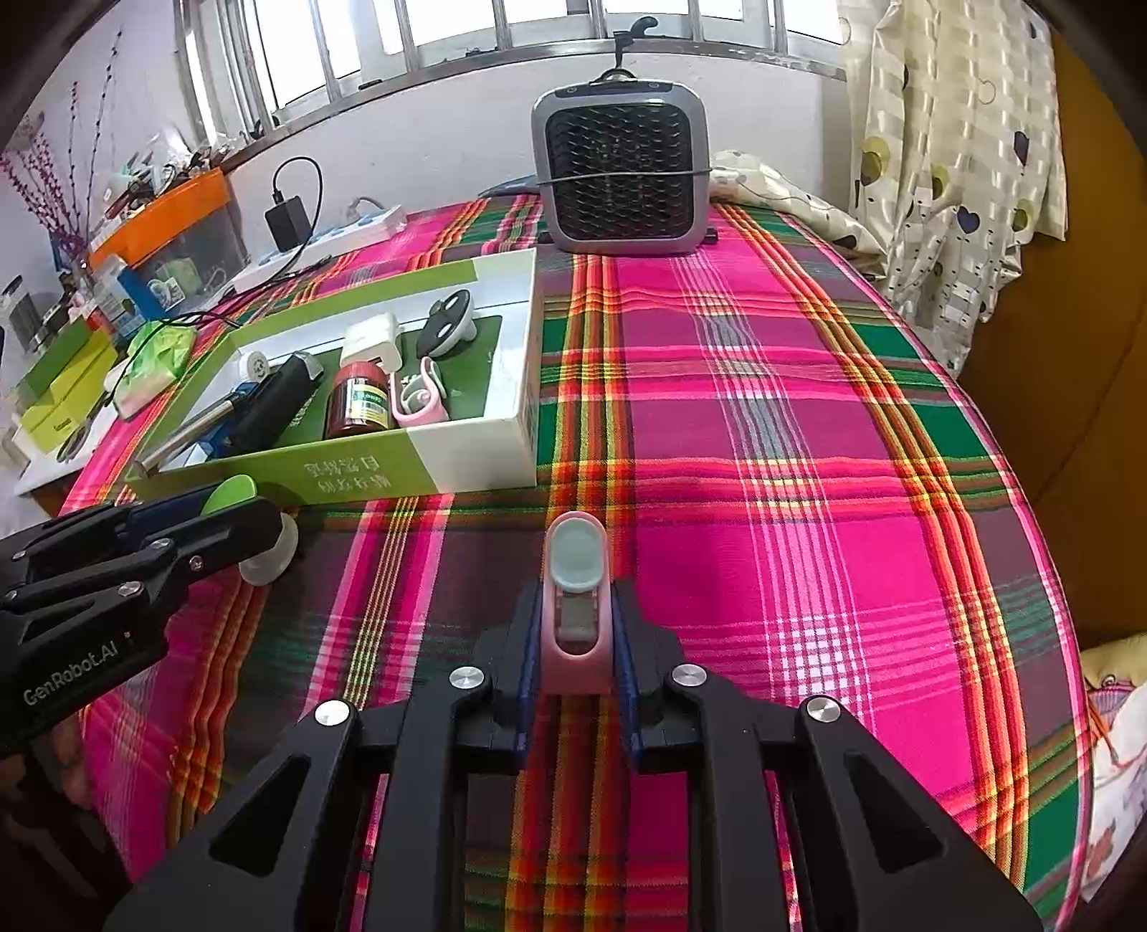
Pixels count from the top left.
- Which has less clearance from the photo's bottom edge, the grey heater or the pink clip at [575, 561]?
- the pink clip
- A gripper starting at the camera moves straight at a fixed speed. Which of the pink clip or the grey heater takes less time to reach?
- the pink clip
